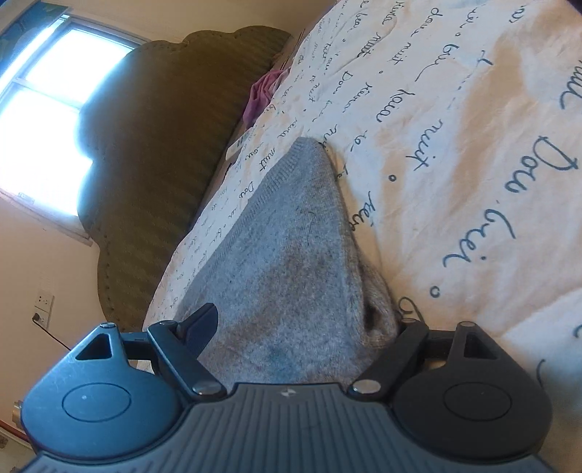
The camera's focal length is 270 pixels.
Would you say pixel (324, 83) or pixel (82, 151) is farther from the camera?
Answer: pixel (82, 151)
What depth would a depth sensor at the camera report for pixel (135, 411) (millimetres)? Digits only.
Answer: 43
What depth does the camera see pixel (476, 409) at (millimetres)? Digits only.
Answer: 41
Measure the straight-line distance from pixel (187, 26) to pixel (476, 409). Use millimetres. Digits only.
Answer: 2014
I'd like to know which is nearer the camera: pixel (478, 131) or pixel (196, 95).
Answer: pixel (478, 131)
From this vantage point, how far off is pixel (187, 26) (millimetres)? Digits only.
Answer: 1239
